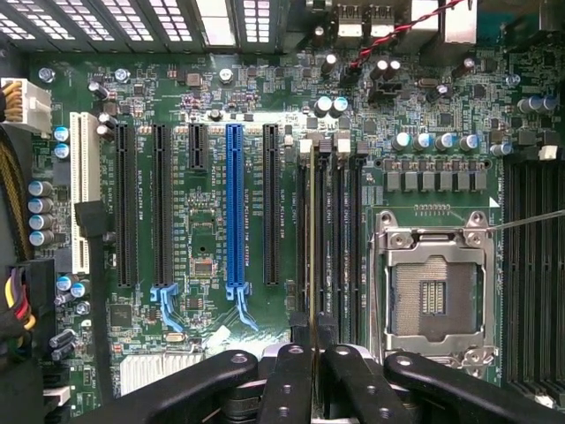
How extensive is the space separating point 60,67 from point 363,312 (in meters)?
0.22

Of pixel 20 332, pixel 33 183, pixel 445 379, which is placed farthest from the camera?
pixel 33 183

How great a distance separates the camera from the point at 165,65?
0.651ft

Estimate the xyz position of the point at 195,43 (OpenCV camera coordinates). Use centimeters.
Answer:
(-4.7, -9.4, 18.8)

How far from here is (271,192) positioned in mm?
198

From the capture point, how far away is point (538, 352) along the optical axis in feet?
0.69

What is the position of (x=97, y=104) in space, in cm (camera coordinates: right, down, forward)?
(-10.5, -6.4, 19.7)

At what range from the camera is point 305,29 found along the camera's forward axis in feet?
0.64

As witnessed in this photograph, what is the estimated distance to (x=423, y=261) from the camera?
7.93 inches

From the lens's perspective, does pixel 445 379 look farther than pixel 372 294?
No

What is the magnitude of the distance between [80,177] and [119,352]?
10.1 centimetres

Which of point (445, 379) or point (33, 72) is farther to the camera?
point (33, 72)

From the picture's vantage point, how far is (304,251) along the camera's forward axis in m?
0.20

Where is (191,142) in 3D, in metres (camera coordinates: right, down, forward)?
(-0.050, -0.041, 0.192)

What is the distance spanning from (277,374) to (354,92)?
16.5 cm

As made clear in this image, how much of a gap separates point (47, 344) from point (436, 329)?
0.728 feet

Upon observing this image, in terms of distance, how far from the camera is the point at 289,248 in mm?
203

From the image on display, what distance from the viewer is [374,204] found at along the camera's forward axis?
0.672 ft

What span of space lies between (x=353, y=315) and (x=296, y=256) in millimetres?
48

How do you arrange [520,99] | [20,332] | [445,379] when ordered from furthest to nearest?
[520,99] > [20,332] > [445,379]

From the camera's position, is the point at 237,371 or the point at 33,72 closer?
the point at 237,371

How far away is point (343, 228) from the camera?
20.3 centimetres

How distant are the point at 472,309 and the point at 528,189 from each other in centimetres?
7.9
